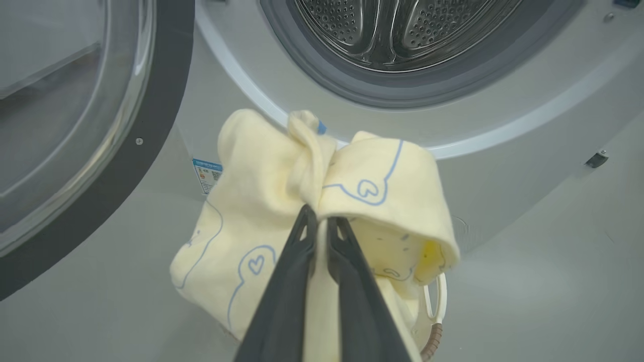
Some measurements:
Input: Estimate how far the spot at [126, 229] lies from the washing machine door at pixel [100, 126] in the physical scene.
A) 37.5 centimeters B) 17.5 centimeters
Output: A) 37.5 centimeters
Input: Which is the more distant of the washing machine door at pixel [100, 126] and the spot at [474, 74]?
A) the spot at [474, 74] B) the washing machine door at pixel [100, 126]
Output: A) the spot at [474, 74]
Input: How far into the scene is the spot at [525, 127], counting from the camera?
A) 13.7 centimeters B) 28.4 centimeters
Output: B) 28.4 centimeters
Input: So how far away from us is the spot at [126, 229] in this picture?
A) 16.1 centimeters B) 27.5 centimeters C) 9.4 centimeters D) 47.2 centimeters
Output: D) 47.2 centimeters
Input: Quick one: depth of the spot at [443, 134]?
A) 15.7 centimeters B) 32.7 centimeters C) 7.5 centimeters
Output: B) 32.7 centimeters
